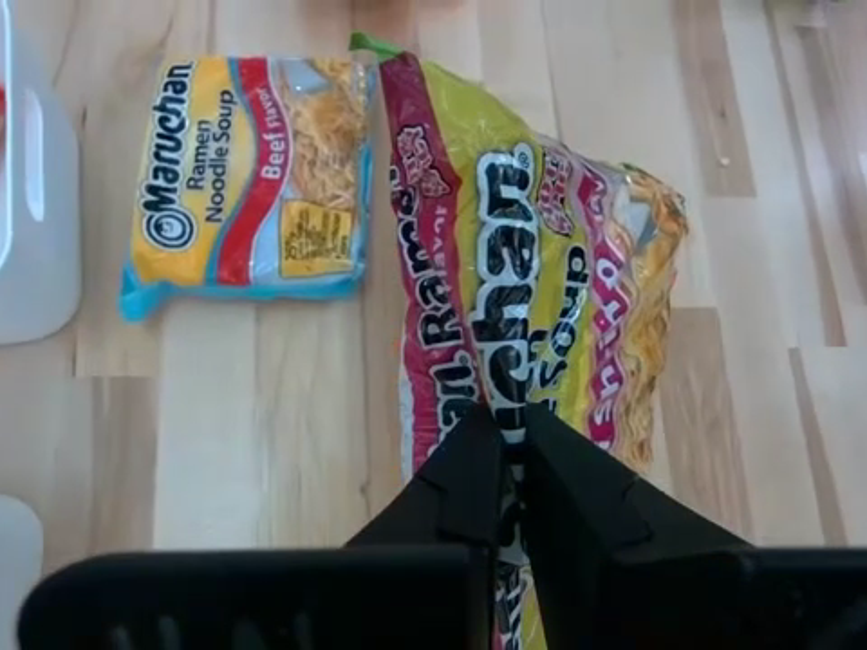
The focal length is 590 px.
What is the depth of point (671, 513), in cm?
6.6
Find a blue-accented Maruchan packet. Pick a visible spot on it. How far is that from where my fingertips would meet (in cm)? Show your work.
Where the fingertips would meet: pixel (507, 434), depth ≈ 11.0 cm
Blue-accented Maruchan packet: pixel (250, 226), depth ≈ 27.5 cm
Ahead = object depth - fingertip depth = 27.5 - 11.0 = 16.5 cm
Right of the fingertips ≈ -10.6 cm
Down from the fingertips ≈ -6.9 cm
Total distance = √(ahead² + right² + down²) = √(16.5² + (-10.6)² + (-6.9)²) = 20.8 cm
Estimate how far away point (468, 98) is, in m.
0.109
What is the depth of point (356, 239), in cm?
29.1
